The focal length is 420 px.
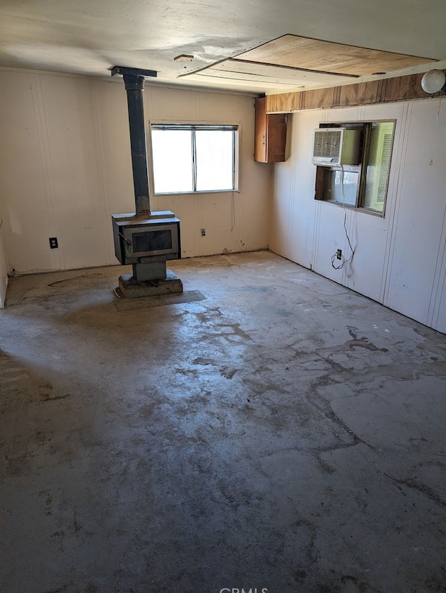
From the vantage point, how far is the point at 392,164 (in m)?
4.42

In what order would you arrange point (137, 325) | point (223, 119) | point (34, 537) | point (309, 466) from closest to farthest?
1. point (34, 537)
2. point (309, 466)
3. point (137, 325)
4. point (223, 119)

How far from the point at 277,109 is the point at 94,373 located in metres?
4.40

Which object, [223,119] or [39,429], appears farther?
[223,119]

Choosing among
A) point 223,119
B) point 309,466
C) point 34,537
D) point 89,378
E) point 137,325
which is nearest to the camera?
point 34,537

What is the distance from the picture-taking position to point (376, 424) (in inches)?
110

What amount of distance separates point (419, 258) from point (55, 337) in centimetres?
363

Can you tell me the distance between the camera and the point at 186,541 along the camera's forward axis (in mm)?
1990

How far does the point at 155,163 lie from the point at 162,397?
4.03 meters

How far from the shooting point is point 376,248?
15.7 feet

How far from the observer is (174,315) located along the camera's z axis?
176 inches

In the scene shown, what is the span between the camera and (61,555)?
6.31 feet

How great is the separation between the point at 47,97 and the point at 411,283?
4.85 metres

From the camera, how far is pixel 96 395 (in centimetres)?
311

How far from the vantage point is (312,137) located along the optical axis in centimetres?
566

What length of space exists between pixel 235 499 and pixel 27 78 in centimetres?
531

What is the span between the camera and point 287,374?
3381 mm

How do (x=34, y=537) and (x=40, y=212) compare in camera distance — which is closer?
(x=34, y=537)

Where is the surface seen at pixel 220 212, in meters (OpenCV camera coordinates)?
(-0.03, -1.33, 6.67)

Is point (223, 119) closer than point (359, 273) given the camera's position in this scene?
No

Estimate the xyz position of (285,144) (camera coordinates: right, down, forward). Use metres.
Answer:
(0.92, -2.23, 6.21)

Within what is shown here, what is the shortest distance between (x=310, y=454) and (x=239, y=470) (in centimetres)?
45

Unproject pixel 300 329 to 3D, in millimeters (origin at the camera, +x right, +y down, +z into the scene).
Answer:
(762, 327, 4174)
